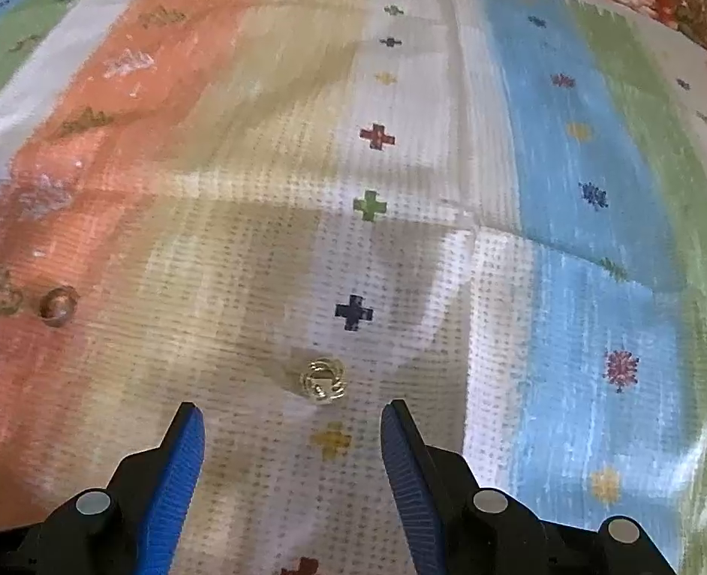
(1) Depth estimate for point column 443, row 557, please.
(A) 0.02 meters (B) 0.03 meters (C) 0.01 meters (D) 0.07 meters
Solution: (D)
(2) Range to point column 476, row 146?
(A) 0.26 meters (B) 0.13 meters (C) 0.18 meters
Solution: (A)
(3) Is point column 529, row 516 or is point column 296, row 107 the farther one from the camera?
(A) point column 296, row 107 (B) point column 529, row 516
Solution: (A)
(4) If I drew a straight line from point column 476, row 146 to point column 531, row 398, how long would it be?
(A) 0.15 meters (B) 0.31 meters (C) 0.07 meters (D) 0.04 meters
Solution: (A)
